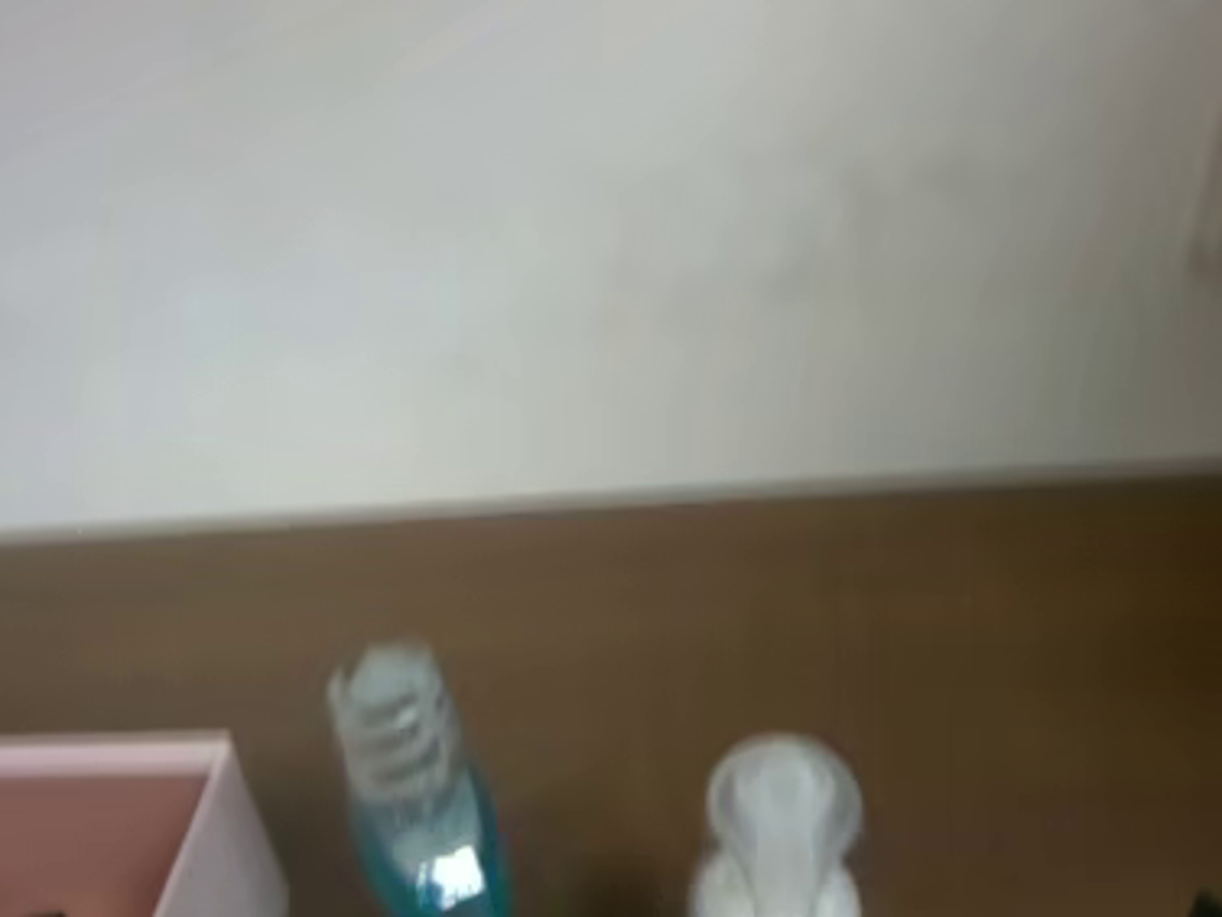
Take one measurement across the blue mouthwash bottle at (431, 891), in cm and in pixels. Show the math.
True size ≈ 3.3 cm
Edge pixels: (385, 903), (505, 873)
Size in the image = √((505 − 385)² + (903 − 873)²) = 124 px
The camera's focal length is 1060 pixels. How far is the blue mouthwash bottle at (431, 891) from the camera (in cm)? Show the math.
Depth = focal length × true size ÷ size in the image = 1060 × 3.3 ÷ 124 = 28.2 cm
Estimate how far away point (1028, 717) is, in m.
0.489
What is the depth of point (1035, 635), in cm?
53.5
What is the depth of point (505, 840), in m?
0.450
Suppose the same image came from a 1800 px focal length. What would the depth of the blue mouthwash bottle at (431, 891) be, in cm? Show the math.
Depth = focal length × true size ÷ size in the image = 1800 × 3.3 ÷ 124 = 47.9 cm
